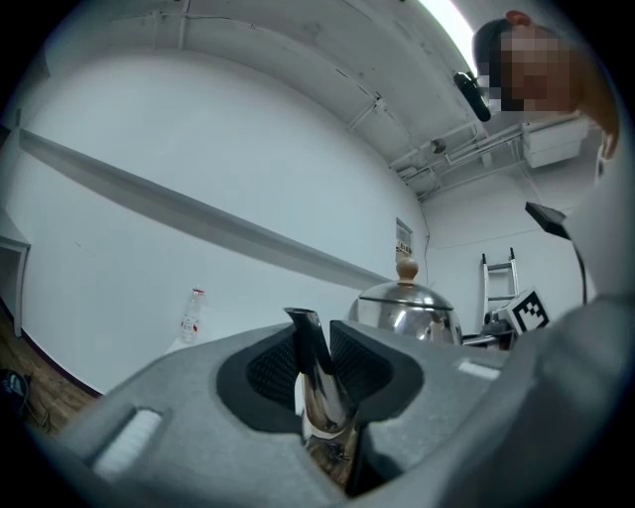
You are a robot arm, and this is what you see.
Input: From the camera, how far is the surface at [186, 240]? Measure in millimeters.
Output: 680 millimeters
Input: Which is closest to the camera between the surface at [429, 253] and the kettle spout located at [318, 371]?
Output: the kettle spout located at [318, 371]
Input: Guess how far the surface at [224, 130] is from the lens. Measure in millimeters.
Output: 731 millimeters
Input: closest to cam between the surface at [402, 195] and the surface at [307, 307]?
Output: the surface at [307, 307]
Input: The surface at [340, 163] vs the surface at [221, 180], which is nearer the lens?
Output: the surface at [221, 180]
